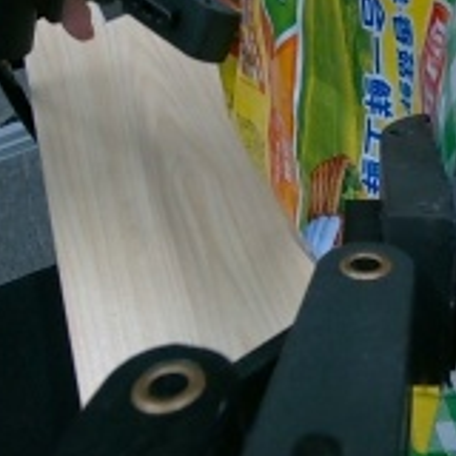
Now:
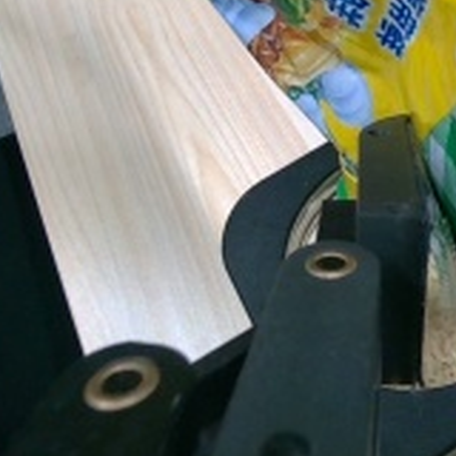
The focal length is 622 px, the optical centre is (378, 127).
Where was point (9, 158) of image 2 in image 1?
[45, 300]
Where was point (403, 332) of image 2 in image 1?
on the gripper
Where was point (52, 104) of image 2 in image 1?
[104, 274]
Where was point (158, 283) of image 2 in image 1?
out of view
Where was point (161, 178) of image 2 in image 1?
hidden
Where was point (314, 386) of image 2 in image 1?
on the gripper
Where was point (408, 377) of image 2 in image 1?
on the gripper
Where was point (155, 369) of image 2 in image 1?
on the gripper
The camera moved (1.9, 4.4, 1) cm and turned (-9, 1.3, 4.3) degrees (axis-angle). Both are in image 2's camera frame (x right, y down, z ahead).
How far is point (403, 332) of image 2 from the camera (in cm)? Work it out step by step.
In image 1: it moves with the camera, so can't triangulate
Depth by eye: about 7.8 cm
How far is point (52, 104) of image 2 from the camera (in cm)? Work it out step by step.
In image 1: (104, 274)
Lens distortion: small
Without the rotation = (104, 274) rotated by (9, -1.3, -4.3) degrees = (103, 195)
Disparity in y = 195 - 104 = 91 px
Pixels from centre = 195 - 127 = 68 px
Depth = (focal length * move down - pixels from centre * move ahead) / disparity = (622 * 4.4 - 68 * 1) / 91 = (2736.8 - 68) / 91 = 2668.8 / 91 = 29.3 cm
